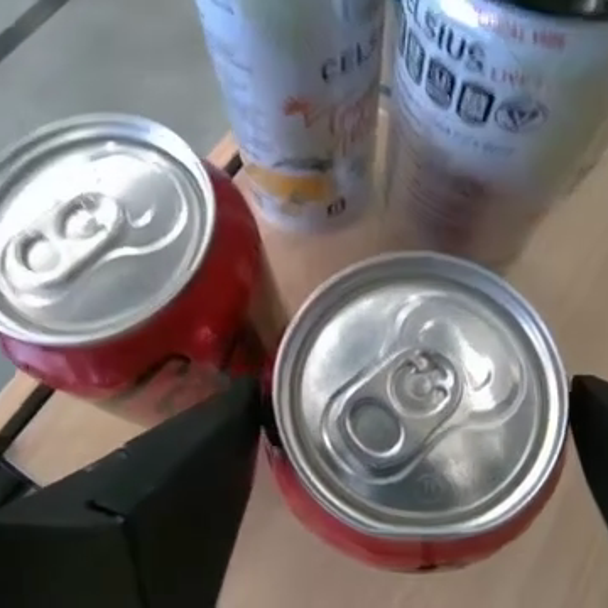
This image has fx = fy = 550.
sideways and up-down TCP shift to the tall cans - right: 0.7 inches, up: 2.4 inches
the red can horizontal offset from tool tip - left: 0.1 inches
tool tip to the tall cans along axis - 0.6 inches
